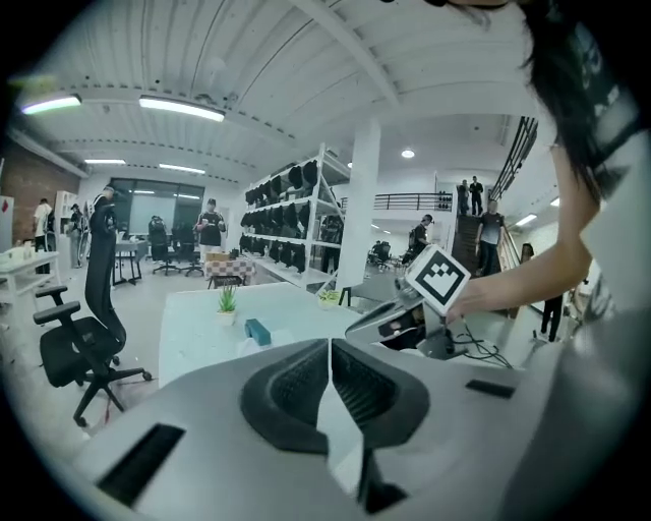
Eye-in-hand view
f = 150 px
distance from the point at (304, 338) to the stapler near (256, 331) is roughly 14.9 centimeters
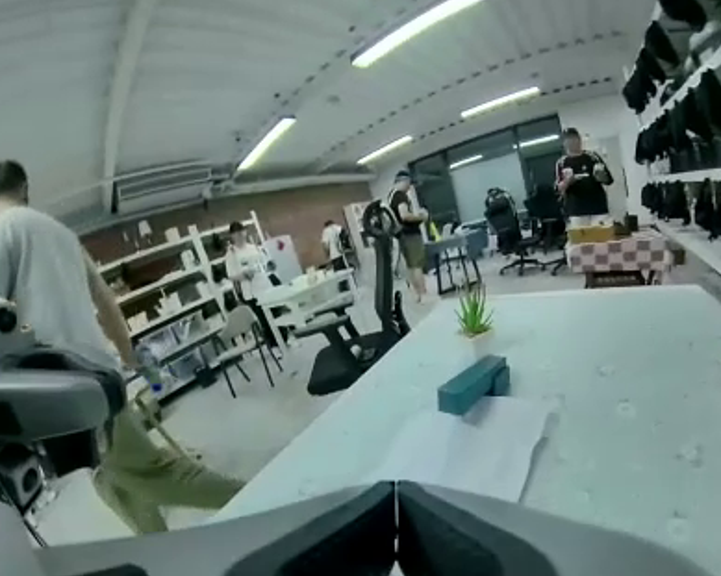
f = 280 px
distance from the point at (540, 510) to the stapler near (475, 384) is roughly 14.2 centimeters
